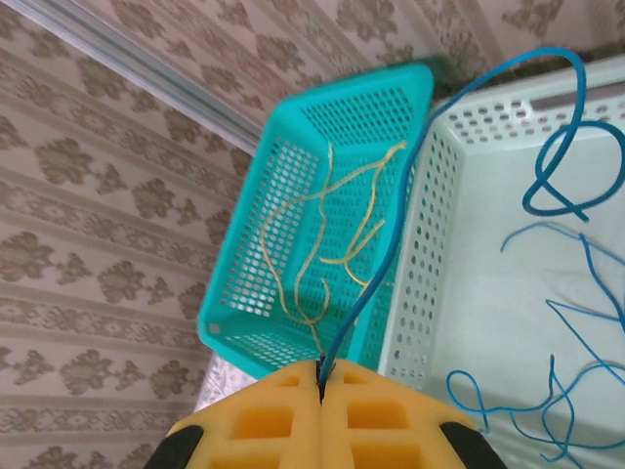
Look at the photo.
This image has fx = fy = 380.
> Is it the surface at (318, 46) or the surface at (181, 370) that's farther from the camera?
surface at (181, 370)
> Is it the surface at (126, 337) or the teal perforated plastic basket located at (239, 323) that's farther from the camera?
surface at (126, 337)
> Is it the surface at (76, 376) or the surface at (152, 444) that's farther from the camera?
surface at (152, 444)
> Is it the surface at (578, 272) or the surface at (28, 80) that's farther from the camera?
surface at (28, 80)
